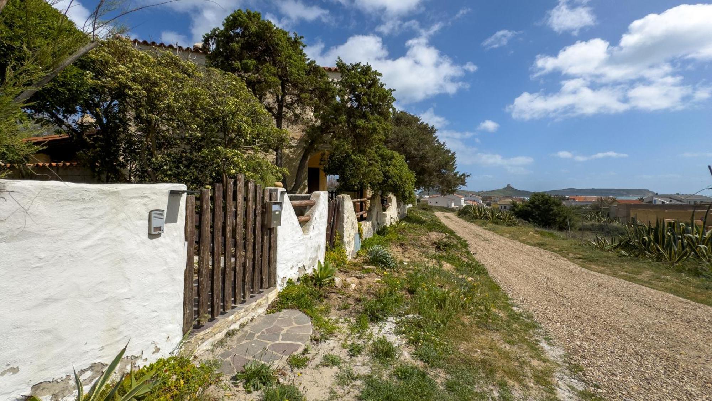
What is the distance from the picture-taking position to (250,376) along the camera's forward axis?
2.98m

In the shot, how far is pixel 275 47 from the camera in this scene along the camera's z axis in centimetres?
1130

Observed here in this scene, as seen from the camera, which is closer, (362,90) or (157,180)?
(157,180)

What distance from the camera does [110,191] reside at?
95.7 inches

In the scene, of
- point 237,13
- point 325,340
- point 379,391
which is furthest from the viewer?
point 237,13

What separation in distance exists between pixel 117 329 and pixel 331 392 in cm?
202

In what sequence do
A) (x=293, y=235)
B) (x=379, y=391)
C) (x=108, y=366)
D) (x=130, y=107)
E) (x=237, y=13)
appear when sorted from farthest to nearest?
(x=237, y=13) → (x=130, y=107) → (x=293, y=235) → (x=379, y=391) → (x=108, y=366)

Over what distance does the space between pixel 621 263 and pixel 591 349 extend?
9259mm

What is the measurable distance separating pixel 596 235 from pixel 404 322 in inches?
737

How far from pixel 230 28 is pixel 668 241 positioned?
1842 centimetres

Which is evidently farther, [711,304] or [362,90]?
[362,90]

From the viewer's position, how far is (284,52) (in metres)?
11.3

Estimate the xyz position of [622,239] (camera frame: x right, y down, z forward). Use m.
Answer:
(12.23, 1.80, 13.81)

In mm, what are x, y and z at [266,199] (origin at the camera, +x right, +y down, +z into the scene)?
(-1375, -22, 4598)

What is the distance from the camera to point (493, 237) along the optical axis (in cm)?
1739

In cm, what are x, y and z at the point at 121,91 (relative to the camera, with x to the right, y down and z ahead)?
(-519, -242, 665)

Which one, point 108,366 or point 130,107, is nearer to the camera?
point 108,366

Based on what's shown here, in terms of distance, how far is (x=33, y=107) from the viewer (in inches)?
244

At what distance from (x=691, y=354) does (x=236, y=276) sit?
688cm

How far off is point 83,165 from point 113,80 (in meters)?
3.22

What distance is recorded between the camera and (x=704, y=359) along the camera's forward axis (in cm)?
447

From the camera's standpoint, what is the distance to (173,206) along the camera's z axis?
2926 mm

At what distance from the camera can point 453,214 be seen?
38.5m
